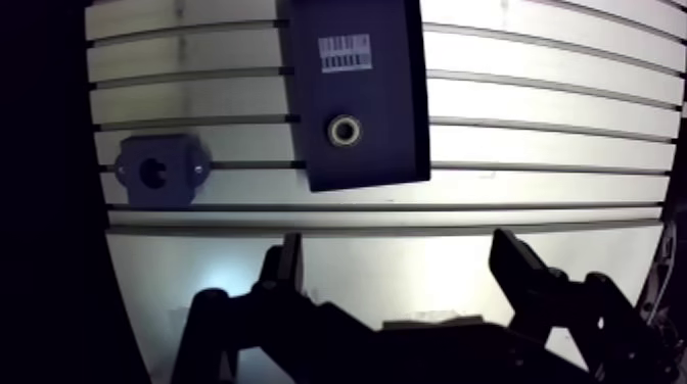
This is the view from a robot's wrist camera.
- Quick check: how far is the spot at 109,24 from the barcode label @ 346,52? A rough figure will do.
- 267 mm
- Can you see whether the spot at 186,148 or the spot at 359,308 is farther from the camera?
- The spot at 359,308
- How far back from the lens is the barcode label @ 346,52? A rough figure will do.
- 372 mm
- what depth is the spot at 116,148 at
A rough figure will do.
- 409 mm
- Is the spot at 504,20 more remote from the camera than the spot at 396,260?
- No
